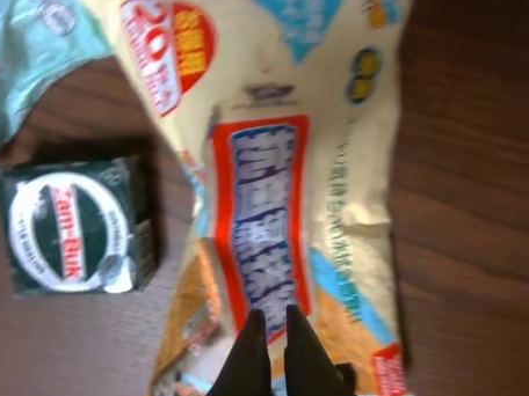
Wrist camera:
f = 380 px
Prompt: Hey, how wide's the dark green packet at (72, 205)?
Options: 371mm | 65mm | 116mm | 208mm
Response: 65mm

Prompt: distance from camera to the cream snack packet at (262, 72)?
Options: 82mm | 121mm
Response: 121mm

